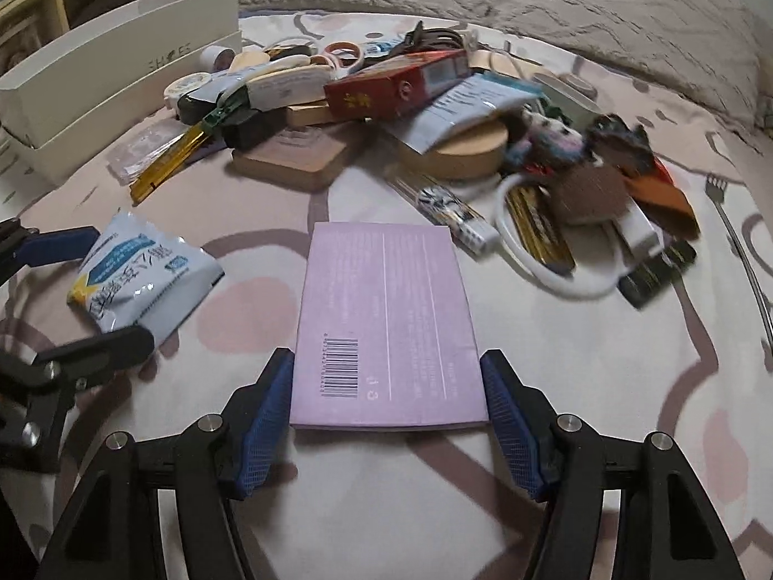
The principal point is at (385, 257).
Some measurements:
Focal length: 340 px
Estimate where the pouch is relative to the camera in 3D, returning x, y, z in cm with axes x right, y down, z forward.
-11.2, 0.6, 12.8
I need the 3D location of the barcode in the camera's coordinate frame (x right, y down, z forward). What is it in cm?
-1.6, 3.3, 10.9
